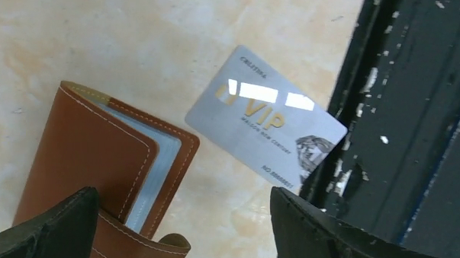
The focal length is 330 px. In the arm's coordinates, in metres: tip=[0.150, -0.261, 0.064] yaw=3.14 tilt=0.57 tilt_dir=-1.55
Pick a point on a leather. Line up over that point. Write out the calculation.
Leather: pixel (96, 154)
Spot straight below the gripper: (185, 160)
Error right in the image: about -0.039 m
Error up in the image: about 0.019 m
Image right, in the arm's axes = (cos(yaw), sin(yaw)) = (cos(3.14), sin(3.14)) = (-1.000, 0.002)
Image up, in the arm's axes = (-sin(yaw), cos(yaw)) = (-0.002, -1.000)
Move = error right * image right + error up * image up = -0.039 * (-1.000, 0.002) + 0.019 * (-0.002, -1.000) = (0.039, -0.019) m
Goal = tip + move = (0.150, -0.261) + (0.039, -0.019) = (0.189, -0.280) m
Length of the move = sqrt(0.039^2 + (-0.019)^2) = 0.043 m
Lined up to begin with (within 0.02 m)? 0.043 >= 0.02, so no
